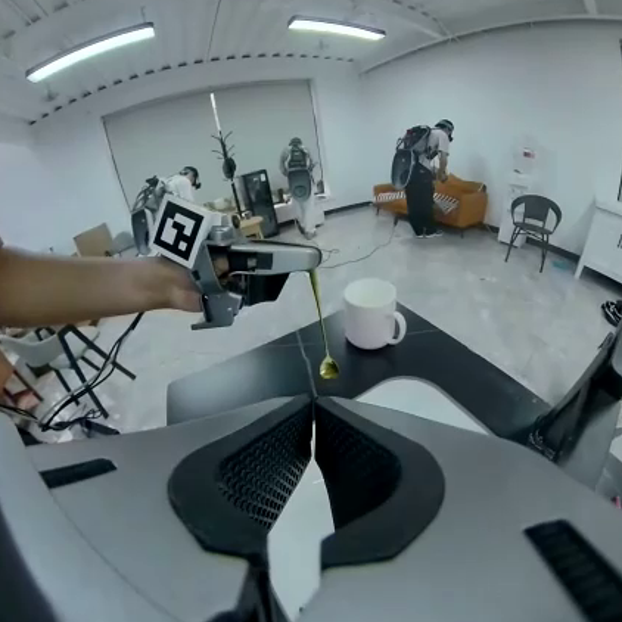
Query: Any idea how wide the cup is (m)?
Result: 0.080 meters
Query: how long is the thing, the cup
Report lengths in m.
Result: 0.115 meters
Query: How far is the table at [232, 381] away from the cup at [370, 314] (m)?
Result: 0.245 meters
